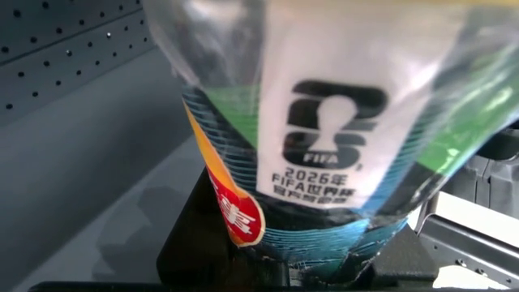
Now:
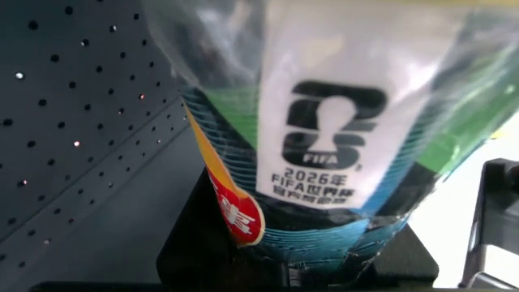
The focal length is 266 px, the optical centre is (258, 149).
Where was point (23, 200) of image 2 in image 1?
out of view
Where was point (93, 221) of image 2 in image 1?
[35, 113]
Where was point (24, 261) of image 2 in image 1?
out of view
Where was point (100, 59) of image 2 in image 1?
out of view
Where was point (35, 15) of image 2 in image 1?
out of view
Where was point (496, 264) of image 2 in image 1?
[446, 207]
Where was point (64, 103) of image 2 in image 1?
out of view
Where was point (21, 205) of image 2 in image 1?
out of view
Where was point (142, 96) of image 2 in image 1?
out of view
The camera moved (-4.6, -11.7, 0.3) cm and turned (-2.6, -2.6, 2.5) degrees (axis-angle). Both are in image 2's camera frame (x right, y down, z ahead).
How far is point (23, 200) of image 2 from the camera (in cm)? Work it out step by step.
In image 1: out of view, so can't triangulate
Depth: about 21.4 cm
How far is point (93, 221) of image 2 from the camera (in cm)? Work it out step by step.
In image 1: (35, 113)
Lens distortion: small
With the camera's turn undone = (35, 113) rotated by (2.6, 2.6, -2.5) degrees = (52, 111)
Parallax in y = 111 - 221 = -110 px
Pixels from centre = 111 - 149 = -38 px
Depth = (focal length * move down - pixels from centre * move ahead) / parallax = (266 * (-11.7) - (-38) * 0.3) / (-110) = (-3112.2 - (-11.4)) / (-110) = -3100.8 / (-110) = 28.2 cm
